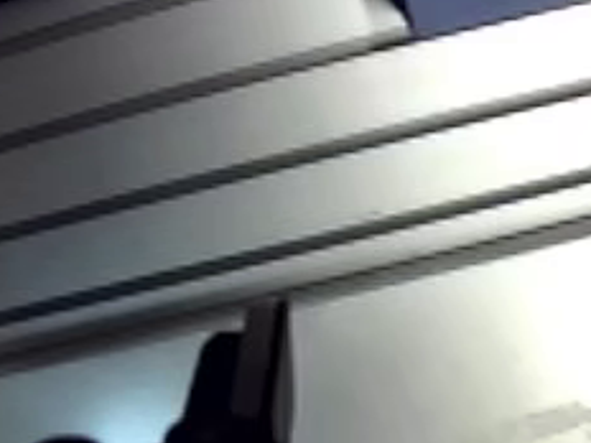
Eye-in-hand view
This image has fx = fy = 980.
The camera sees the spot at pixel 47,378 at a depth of 55.8 cm.
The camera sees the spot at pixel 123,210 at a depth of 53.6 cm.
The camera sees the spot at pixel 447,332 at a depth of 54.7 cm.
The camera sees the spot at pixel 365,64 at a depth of 50.2 cm.
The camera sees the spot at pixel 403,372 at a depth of 55.7 cm.
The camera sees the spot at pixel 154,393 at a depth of 56.1 cm.
